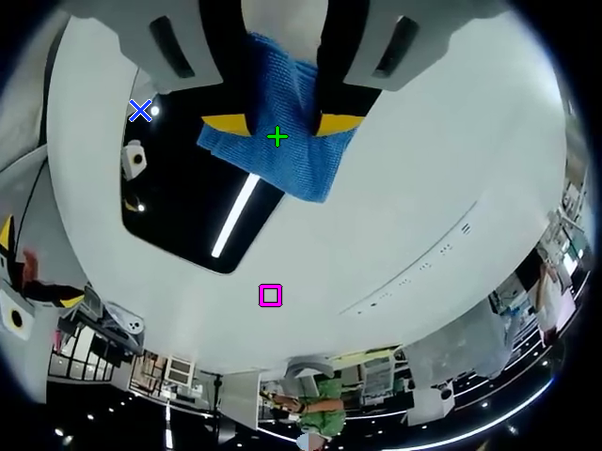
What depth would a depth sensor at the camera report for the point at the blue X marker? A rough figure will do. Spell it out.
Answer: four inches
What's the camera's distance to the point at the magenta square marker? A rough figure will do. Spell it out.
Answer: eleven inches
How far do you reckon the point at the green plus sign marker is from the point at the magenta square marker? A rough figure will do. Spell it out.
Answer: nine inches
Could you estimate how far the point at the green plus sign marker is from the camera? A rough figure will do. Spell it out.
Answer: five inches
